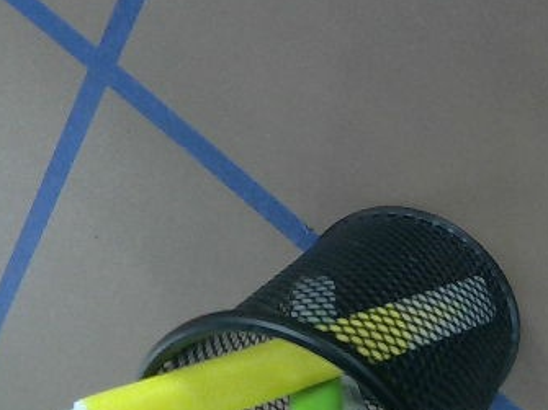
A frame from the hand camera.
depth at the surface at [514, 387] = 0.25 m
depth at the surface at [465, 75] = 0.23 m
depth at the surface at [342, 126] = 0.26 m
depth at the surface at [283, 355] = 0.20 m
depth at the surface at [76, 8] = 0.30 m
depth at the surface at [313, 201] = 0.27 m
